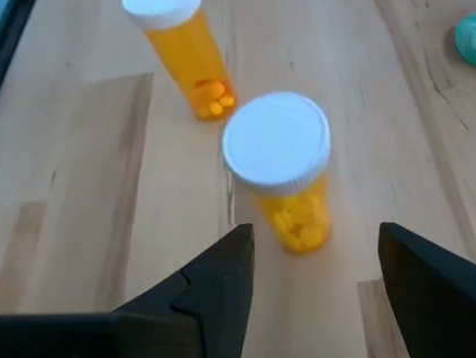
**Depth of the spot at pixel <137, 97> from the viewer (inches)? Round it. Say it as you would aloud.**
eight inches

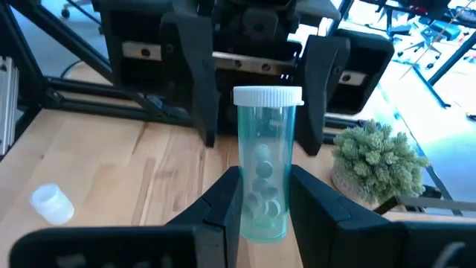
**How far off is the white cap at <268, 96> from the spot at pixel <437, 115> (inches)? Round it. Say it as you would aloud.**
one hundred thirteen inches

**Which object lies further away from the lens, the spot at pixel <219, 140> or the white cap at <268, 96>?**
the spot at pixel <219, 140>

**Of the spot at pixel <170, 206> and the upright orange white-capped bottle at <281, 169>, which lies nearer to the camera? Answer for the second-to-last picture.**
the upright orange white-capped bottle at <281, 169>

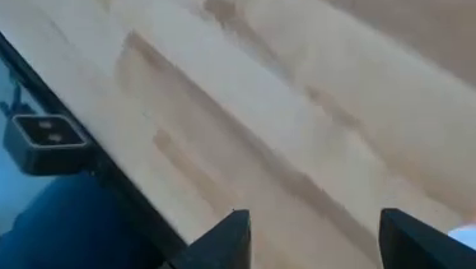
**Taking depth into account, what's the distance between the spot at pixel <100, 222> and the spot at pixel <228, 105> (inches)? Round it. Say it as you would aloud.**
eighteen inches

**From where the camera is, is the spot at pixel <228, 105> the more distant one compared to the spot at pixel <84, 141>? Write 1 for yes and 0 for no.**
0

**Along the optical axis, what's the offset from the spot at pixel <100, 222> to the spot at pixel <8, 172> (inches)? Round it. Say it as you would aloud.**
fifty-five inches

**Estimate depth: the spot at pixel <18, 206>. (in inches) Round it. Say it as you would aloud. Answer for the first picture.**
seven inches

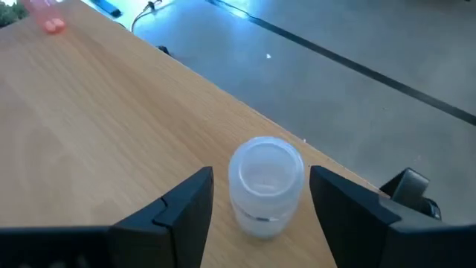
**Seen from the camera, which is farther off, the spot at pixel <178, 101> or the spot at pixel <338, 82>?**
the spot at pixel <338, 82>

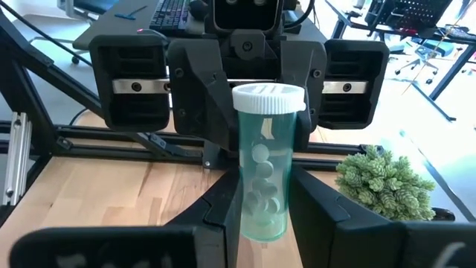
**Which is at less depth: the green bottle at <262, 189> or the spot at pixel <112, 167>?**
the green bottle at <262, 189>

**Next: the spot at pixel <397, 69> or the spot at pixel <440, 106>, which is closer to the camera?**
the spot at pixel <440, 106>

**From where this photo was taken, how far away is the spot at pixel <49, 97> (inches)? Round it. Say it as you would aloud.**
eighteen inches

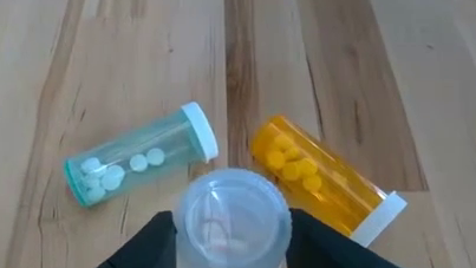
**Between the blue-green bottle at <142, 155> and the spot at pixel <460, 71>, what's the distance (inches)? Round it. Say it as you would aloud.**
seven inches

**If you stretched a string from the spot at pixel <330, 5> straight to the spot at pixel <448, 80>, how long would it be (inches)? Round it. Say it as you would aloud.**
three inches

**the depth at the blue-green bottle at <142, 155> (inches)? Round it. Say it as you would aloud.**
six inches

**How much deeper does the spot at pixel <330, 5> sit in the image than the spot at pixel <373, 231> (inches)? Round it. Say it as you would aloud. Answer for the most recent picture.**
four inches

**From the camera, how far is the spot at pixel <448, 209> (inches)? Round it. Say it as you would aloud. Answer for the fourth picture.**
forty-one inches

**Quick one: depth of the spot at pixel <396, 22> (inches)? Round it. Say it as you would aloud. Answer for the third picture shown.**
eight inches

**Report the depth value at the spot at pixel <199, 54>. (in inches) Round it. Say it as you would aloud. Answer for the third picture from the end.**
sixty-five inches

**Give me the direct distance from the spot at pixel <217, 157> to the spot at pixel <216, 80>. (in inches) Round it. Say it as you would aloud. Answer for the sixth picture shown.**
two inches

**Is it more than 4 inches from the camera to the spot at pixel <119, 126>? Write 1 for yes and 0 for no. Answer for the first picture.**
1

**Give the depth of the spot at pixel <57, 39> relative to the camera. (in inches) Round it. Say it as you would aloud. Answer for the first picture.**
nine inches

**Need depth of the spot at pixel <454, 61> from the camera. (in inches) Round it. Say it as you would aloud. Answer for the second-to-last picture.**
one hundred ten inches

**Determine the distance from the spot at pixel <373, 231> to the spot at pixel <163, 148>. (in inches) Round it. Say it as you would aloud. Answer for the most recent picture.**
four inches

